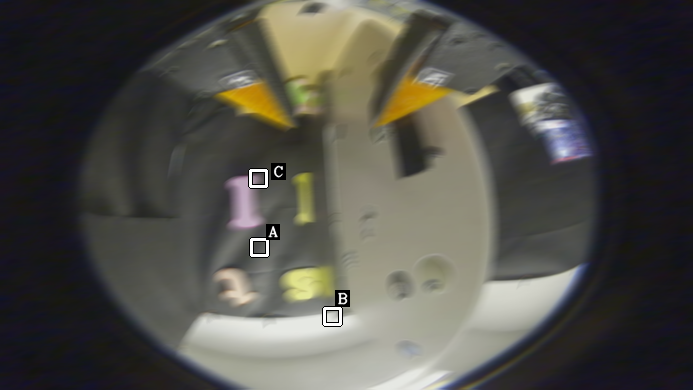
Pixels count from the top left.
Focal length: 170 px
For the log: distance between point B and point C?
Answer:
~107.7 cm
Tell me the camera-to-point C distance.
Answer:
~82.4 cm
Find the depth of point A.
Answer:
~77.8 cm
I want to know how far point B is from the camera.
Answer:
~85.4 cm
